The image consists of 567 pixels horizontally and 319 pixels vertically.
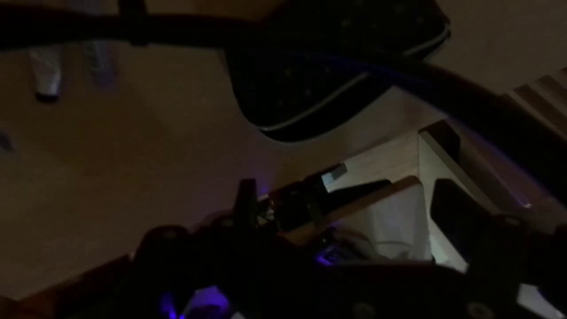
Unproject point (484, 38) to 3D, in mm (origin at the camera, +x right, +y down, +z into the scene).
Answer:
(257, -157, 420)

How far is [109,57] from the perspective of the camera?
1.006 ft

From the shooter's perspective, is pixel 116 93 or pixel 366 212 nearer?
pixel 116 93

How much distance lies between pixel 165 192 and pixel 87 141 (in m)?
0.119

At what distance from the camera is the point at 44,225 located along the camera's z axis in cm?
42.7

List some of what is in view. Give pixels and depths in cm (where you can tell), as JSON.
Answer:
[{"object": "cable", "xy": [487, 117]}, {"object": "dark cap", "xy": [46, 97], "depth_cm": 31.2}]

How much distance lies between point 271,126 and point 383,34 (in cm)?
11.3

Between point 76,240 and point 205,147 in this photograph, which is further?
point 76,240

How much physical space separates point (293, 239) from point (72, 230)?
0.323 metres

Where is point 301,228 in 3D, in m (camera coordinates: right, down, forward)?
(0.027, 0.116, 0.549)

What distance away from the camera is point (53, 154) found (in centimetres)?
36.1

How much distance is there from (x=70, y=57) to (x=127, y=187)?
7.00 inches

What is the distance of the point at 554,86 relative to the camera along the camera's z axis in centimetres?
98.8

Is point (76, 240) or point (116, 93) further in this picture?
point (76, 240)

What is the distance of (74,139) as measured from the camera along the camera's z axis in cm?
35.4

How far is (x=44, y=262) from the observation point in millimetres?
474

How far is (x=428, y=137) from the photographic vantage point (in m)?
1.582

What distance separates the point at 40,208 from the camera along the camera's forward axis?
406 mm
